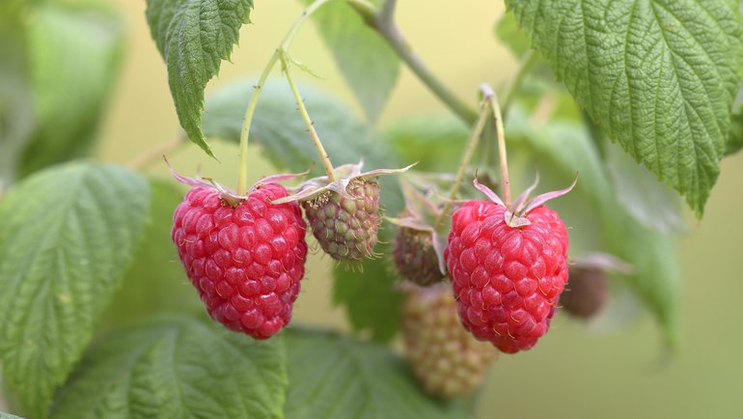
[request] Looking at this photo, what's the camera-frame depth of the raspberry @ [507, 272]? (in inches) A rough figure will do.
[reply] Roughly 7 inches
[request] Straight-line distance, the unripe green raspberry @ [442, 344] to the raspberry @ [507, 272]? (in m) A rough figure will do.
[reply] Roughly 0.06 metres
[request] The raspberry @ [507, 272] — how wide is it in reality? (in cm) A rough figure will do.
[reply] Roughly 2 centimetres
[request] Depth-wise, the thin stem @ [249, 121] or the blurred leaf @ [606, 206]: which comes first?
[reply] The thin stem
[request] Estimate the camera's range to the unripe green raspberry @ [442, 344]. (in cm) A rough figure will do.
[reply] Roughly 23 centimetres
